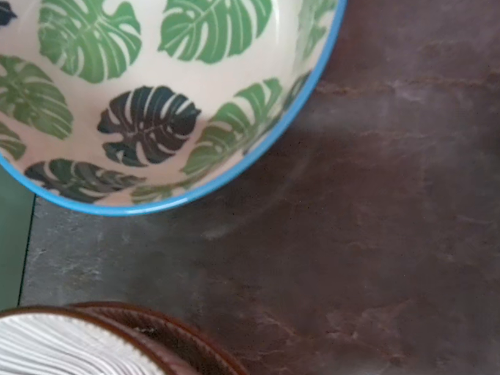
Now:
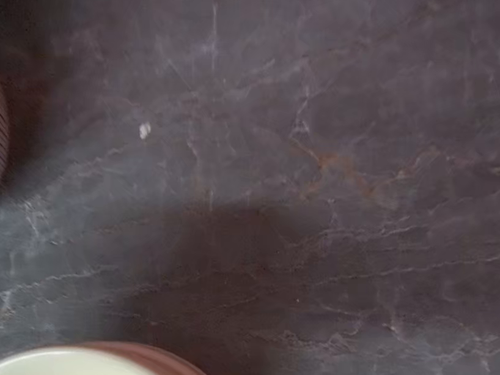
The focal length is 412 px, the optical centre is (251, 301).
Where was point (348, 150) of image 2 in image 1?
out of view
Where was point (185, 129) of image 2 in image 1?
out of view
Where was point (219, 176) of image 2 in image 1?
out of view
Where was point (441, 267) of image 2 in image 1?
out of view
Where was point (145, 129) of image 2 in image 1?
out of view
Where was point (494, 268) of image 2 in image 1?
out of view
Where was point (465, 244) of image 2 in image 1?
out of view
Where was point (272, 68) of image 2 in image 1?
out of view
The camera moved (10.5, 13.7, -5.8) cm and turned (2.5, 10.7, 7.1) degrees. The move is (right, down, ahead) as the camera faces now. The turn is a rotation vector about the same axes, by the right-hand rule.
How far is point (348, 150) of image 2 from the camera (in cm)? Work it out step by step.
Match in image 1: out of view, so can't triangulate
Depth by eye ~ 20.4 cm
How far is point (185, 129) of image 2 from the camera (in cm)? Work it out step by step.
Match in image 1: out of view, so can't triangulate
Depth by eye ~ 20.9 cm
